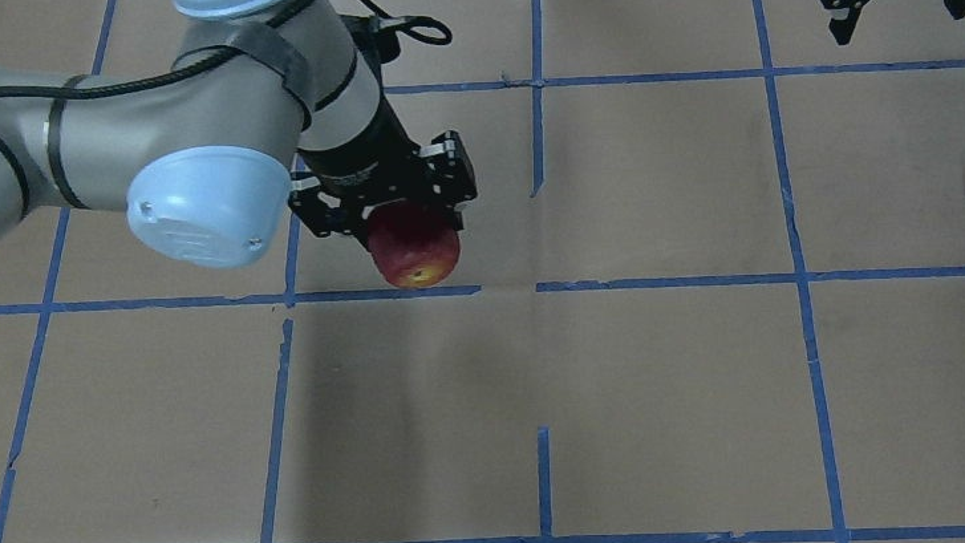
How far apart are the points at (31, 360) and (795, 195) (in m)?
0.756
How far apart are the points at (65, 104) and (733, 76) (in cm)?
68.4
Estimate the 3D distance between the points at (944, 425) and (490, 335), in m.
0.412
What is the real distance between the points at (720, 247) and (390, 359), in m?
0.333
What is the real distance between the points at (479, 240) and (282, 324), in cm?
20.7
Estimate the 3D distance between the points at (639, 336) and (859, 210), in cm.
25.5
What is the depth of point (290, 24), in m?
0.516
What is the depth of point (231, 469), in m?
0.829
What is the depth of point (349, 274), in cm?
90.1
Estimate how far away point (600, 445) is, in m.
0.819
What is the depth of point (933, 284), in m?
0.863
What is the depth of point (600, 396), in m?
0.835
